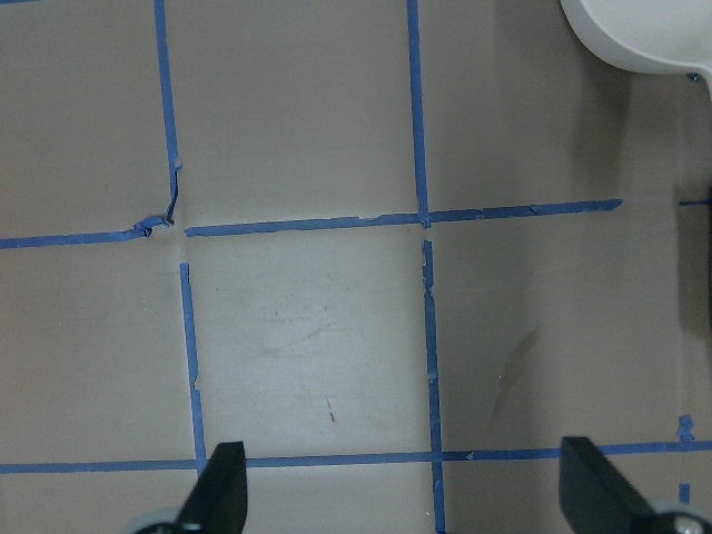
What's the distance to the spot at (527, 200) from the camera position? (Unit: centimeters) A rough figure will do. 49
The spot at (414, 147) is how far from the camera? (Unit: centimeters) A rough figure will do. 49
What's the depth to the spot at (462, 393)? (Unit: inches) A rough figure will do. 20
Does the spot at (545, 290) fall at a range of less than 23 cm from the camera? no
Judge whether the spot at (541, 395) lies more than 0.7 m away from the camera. no
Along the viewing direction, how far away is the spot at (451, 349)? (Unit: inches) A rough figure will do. 20
